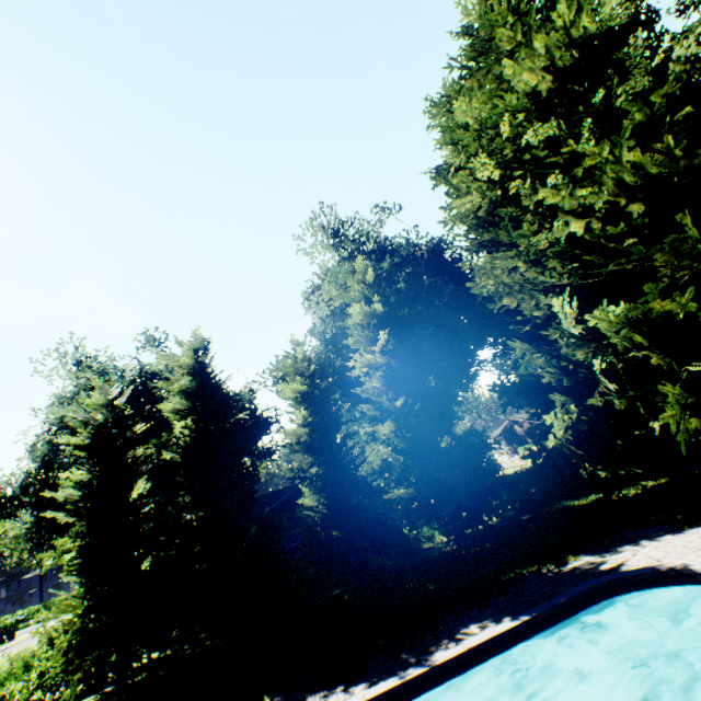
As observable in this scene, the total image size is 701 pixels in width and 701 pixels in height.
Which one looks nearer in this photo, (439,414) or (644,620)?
(644,620)

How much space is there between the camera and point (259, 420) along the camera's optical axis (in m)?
39.4

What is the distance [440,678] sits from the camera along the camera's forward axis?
770 cm

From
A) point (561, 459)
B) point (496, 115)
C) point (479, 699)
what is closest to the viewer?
point (479, 699)

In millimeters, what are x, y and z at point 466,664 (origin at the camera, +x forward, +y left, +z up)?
(7875, -2596, -7051)

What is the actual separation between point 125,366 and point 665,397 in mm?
37576

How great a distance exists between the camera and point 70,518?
571 inches

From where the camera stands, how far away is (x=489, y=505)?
50.8 feet

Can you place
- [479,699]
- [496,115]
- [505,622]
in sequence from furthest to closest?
[496,115], [505,622], [479,699]

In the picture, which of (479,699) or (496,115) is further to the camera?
(496,115)

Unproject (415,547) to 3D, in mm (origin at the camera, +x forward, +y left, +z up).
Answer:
(19969, -3713, -11201)

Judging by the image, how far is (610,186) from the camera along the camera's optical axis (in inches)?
452

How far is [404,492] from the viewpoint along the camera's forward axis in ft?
61.0

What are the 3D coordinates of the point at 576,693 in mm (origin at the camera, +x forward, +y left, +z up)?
(7961, -5137, -7799)

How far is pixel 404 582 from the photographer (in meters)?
14.3

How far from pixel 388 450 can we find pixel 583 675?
11718mm

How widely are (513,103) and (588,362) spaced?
11154mm

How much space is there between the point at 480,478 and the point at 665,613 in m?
7.90

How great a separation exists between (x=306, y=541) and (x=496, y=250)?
71.7 feet

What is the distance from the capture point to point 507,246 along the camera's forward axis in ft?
57.8

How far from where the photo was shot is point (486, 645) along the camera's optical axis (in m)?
8.08

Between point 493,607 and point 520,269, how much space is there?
13.2m
